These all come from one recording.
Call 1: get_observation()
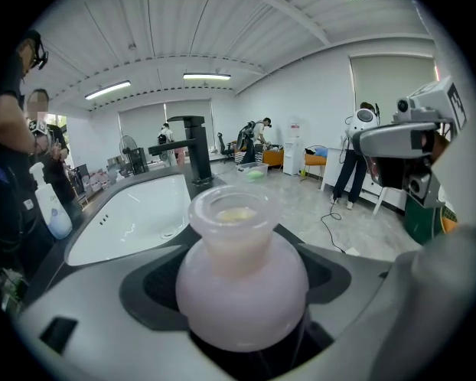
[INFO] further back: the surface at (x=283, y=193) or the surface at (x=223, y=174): The surface at (x=223, y=174)
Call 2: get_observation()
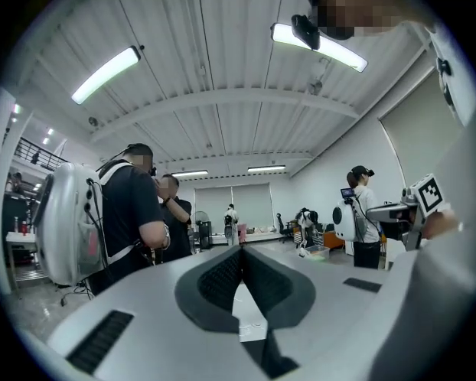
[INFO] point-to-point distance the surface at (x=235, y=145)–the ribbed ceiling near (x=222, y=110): 1.1 m
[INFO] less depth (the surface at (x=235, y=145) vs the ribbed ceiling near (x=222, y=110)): The ribbed ceiling near (x=222, y=110)
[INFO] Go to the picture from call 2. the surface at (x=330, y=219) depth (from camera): 2.8 m
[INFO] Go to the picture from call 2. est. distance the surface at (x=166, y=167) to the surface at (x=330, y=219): 5.1 m
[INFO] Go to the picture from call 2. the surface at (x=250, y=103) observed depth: 1.6 m
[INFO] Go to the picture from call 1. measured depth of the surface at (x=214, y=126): 4.1 m
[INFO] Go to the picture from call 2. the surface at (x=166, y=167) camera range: 3.1 m
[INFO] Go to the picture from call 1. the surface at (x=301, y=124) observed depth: 2.2 m
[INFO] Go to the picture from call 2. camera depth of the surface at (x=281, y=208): 4.8 m
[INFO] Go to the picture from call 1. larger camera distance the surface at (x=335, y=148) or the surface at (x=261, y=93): The surface at (x=261, y=93)
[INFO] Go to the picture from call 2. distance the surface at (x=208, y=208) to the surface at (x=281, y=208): 3.1 m
